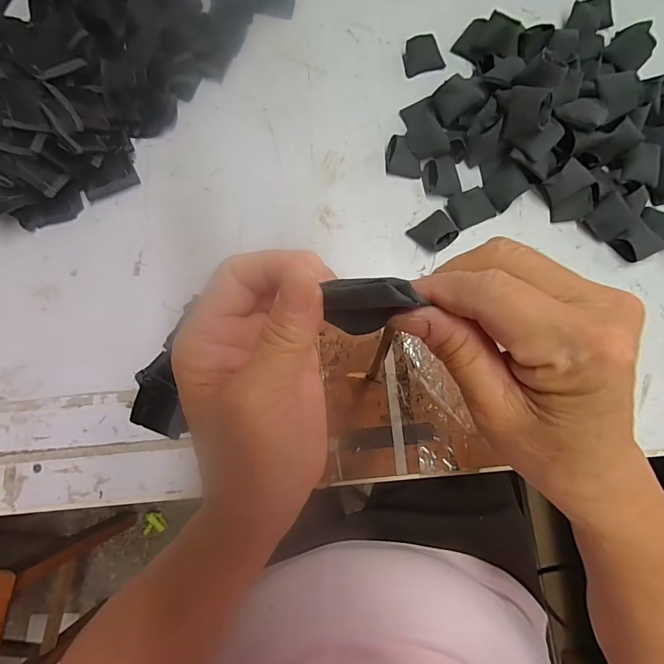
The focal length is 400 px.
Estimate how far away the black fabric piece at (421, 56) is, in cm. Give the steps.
Opposite edges: (402, 62), (440, 51)
True span ≈ 4.4 cm
Span in pixels = √((440 - 402)² + (62 - 51)²) = 40 px
Distance = focal length · true span / span in pixels = 400 · 4.4 / 40 = 44.0 cm
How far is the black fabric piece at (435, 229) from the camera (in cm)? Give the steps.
Opposite edges: (416, 244), (451, 220)
True span ≈ 4.2 cm
Span in pixels = √((451 - 416)² + (244 - 220)²) = 42 px
Distance = focal length · true span / span in pixels = 400 · 4.2 / 42 = 40.0 cm
